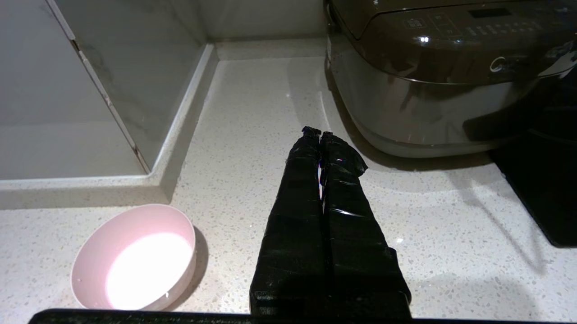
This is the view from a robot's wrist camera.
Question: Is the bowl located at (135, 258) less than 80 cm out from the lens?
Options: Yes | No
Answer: Yes

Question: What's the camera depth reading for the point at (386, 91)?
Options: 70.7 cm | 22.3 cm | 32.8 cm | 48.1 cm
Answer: 32.8 cm

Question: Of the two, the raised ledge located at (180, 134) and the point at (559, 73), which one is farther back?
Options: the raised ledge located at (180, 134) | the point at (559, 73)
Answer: the raised ledge located at (180, 134)

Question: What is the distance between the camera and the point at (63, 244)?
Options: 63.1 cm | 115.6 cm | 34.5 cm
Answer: 34.5 cm

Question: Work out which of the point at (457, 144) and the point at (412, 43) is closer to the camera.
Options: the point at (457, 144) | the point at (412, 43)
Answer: the point at (412, 43)

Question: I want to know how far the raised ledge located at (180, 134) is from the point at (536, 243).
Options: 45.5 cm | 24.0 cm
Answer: 45.5 cm

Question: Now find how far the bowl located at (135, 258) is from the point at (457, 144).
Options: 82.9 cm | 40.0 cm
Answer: 40.0 cm

